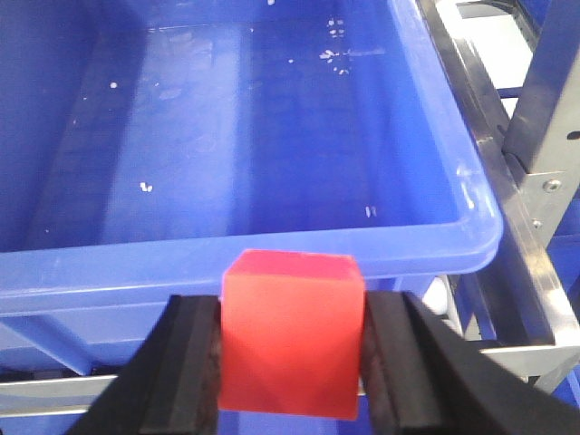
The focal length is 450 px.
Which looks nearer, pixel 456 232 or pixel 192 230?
pixel 456 232

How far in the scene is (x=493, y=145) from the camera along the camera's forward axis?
0.416m

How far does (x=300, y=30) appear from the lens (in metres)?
0.579

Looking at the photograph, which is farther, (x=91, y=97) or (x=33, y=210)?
(x=91, y=97)

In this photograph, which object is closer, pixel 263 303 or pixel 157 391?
pixel 157 391

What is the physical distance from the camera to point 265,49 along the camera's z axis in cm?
56.0

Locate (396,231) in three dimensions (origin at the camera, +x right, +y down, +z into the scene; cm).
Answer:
(4.6, 1.2, 19.2)

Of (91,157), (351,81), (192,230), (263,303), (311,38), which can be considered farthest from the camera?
(311,38)

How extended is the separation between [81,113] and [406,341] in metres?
0.500

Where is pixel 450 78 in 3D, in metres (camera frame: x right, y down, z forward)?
(0.176, -0.138, 0.492)

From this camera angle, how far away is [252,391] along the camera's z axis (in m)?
0.104

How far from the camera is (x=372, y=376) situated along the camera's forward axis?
0.094m

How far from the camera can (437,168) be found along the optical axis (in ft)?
0.729

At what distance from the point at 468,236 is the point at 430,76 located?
0.341ft

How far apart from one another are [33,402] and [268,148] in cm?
29.3

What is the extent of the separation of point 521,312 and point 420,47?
0.720 feet

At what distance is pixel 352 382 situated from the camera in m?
0.105

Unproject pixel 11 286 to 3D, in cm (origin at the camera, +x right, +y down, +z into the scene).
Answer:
(-11.6, 3.4, 18.7)

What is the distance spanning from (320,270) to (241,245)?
0.289ft

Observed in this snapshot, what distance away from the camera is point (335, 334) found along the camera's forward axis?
102 mm

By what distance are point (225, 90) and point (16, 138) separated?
0.217m

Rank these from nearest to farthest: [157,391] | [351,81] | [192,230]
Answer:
[157,391] → [192,230] → [351,81]

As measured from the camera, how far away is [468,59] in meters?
0.512
